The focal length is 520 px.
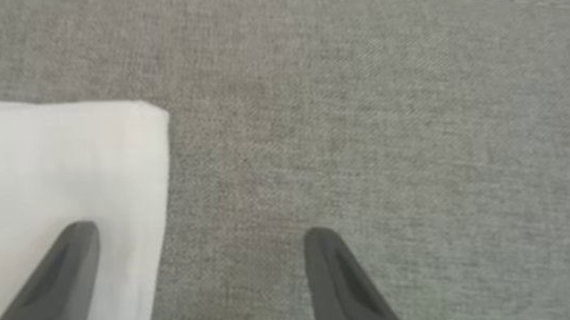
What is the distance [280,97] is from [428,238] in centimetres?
4.7

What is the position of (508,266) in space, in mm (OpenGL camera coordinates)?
(50, -25, -128)

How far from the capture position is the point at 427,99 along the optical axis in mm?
139

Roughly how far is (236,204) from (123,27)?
0.051m

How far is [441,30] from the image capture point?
14.9cm

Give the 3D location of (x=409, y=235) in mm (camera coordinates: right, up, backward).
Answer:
(28, -17, -125)

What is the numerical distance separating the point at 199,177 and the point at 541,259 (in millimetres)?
80

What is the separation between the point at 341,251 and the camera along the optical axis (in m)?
0.100

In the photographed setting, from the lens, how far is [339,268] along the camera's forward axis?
0.096 metres

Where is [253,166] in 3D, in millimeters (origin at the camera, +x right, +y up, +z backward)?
(-7, -2, -123)

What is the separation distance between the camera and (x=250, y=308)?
0.114 m

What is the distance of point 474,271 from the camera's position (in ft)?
0.413

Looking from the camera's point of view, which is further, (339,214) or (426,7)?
(426,7)

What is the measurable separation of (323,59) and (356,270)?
0.061 metres

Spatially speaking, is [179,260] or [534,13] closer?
[179,260]

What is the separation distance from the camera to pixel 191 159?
0.392 ft

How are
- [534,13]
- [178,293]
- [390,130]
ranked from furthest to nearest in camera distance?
[534,13], [390,130], [178,293]

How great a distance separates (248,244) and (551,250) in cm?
7.0

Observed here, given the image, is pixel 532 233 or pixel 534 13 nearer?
pixel 532 233

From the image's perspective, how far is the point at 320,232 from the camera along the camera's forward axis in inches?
4.11

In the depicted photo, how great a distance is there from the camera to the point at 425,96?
0.139m

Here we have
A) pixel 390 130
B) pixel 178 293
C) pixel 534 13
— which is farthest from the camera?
pixel 534 13

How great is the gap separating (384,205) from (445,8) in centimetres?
6.0
